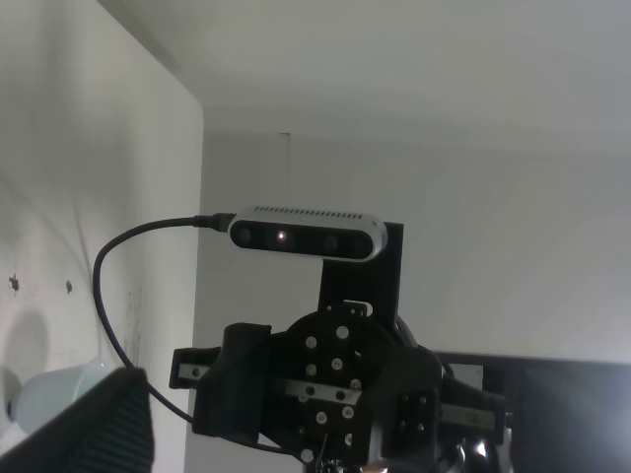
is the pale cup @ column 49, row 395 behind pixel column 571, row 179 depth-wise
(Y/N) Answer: N
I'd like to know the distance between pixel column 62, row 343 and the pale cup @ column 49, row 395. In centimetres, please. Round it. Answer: About 8 cm, straight-line.
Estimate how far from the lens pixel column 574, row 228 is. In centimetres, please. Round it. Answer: Around 127 cm.
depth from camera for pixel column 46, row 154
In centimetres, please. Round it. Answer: 37 cm, roughly.
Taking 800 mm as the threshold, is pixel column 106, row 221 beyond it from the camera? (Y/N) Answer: N
